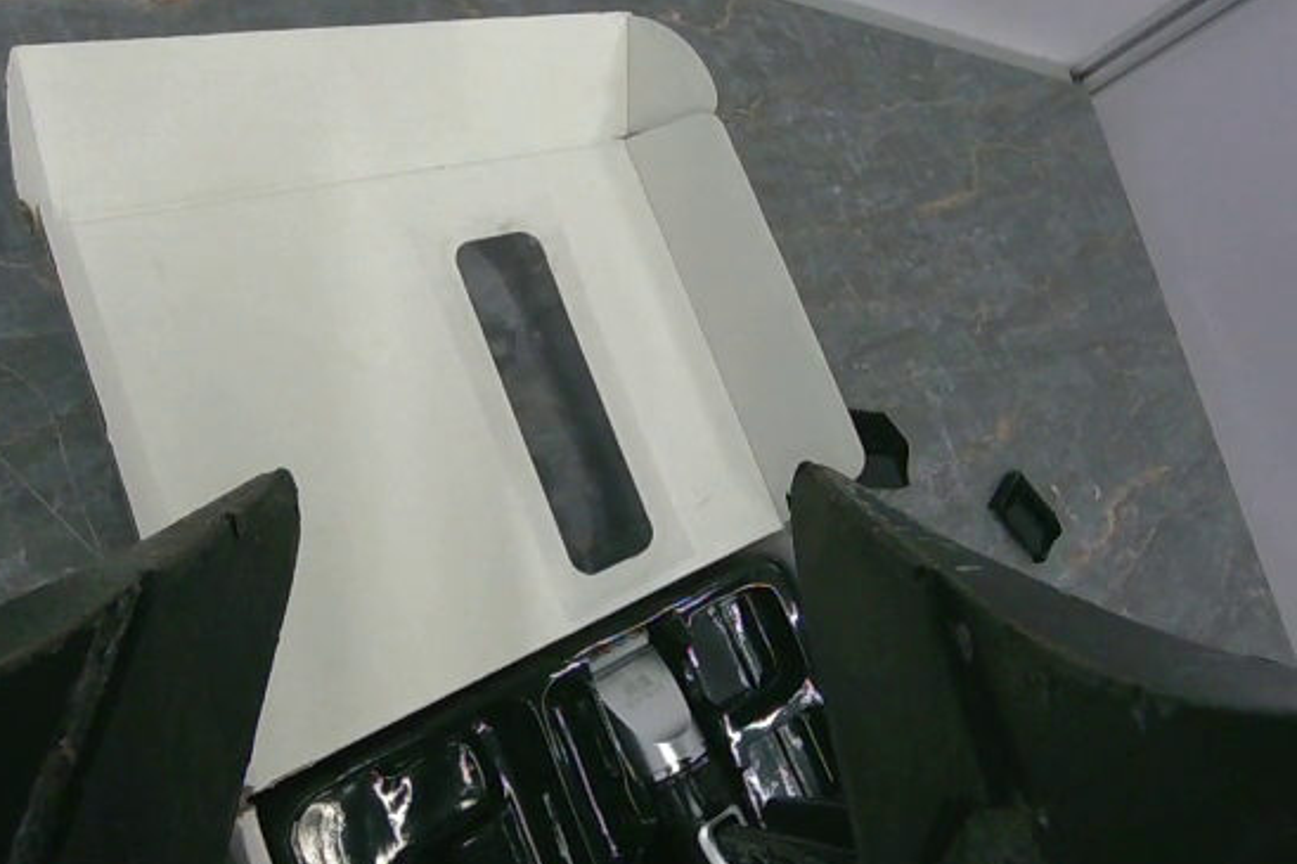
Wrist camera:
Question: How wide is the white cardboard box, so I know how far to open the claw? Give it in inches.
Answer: Approx. 11.1 inches.

